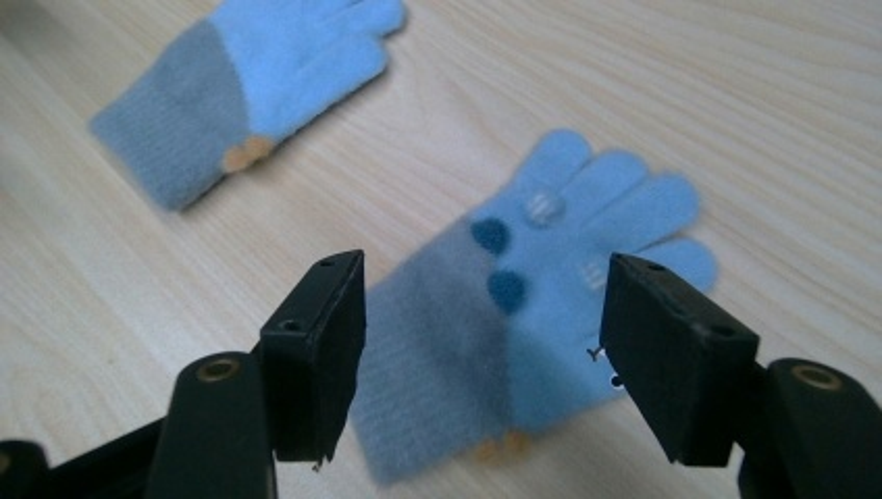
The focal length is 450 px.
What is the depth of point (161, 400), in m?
0.153
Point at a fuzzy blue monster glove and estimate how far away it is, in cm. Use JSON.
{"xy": [454, 373], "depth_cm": 13.6}
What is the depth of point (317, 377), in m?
0.069
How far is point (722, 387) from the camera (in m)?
0.067
